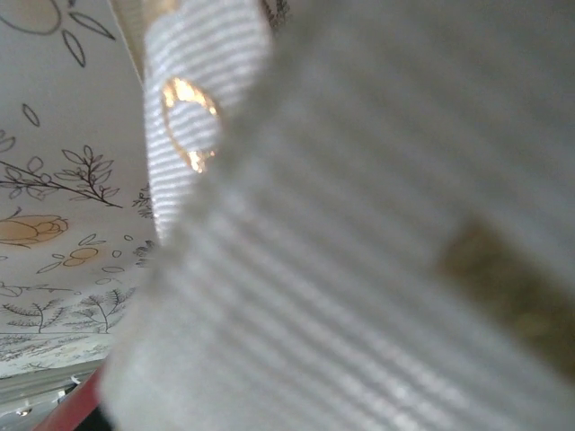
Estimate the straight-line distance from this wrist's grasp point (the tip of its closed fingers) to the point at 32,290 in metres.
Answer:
0.103

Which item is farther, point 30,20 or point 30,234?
point 30,234

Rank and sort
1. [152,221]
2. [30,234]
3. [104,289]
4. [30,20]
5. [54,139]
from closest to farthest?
[30,20] < [54,139] < [30,234] < [152,221] < [104,289]

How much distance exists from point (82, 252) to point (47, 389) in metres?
0.254

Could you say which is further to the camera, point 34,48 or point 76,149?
point 76,149

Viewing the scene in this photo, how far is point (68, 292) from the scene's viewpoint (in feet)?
0.467

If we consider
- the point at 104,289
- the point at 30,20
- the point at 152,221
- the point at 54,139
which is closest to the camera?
the point at 30,20

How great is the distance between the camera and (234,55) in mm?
63

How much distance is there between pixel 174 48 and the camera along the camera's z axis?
0.208 ft

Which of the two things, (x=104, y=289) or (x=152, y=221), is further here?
(x=104, y=289)

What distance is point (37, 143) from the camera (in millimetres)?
71

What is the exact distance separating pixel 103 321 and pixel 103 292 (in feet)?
0.165

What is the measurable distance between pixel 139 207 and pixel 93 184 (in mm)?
20

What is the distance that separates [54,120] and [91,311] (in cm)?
13.4

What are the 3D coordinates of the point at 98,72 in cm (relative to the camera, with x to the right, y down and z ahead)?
(-3.5, -2.6, 6.3)

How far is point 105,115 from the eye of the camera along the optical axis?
7.2 cm

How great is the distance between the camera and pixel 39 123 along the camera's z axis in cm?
6.7

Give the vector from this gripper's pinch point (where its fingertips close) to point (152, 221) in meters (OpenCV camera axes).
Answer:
(-0.049, -0.033, 0.027)

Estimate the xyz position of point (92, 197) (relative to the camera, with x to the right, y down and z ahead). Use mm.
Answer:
(-54, -5, 94)

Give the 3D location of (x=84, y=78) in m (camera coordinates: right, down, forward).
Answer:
(-0.038, -0.025, 0.063)

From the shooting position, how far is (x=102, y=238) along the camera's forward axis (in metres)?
0.116

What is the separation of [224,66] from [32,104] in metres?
0.036

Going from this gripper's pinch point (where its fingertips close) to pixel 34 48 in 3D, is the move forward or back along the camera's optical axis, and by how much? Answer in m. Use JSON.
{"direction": "back", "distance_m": 0.039}

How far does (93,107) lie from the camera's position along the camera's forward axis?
0.069 metres

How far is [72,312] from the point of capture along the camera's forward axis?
163mm

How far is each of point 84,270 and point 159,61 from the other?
0.322ft
